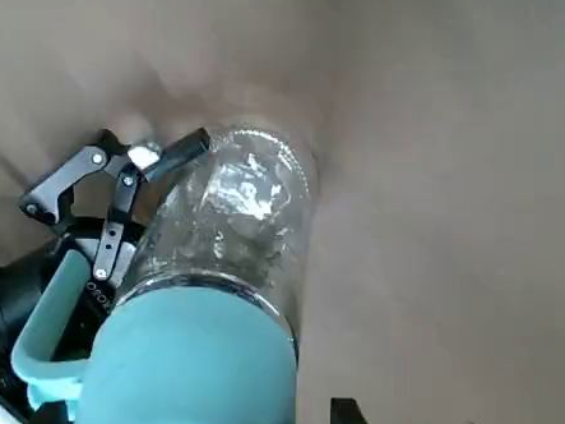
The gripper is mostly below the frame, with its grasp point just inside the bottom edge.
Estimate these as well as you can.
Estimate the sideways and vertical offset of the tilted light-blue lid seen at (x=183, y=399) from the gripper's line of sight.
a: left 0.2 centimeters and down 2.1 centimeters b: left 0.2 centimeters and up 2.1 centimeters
b
